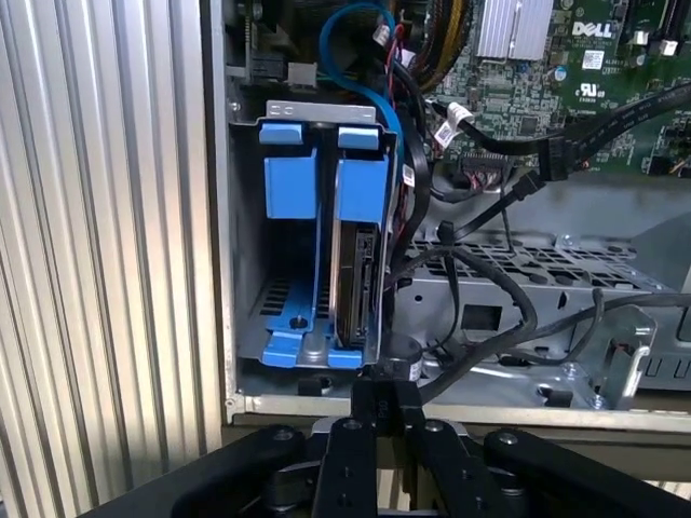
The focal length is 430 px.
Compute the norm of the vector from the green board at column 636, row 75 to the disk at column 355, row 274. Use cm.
25.2cm.

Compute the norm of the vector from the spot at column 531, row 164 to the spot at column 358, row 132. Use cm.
19.1cm.

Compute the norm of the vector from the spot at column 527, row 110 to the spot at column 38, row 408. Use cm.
49.5cm.

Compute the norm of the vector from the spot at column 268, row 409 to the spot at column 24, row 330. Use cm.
30.1cm.

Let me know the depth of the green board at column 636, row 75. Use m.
0.288m.

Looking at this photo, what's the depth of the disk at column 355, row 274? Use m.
0.199m.

